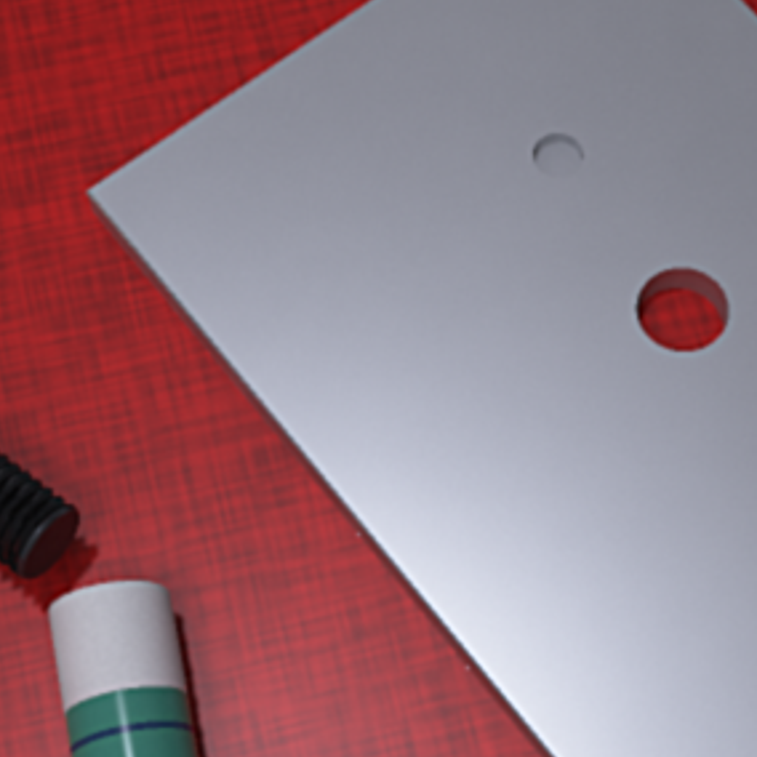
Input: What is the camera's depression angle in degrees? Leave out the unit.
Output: 66
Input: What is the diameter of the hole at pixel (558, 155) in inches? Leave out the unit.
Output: 0.4
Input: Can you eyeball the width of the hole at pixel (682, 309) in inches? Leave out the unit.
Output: 0.7
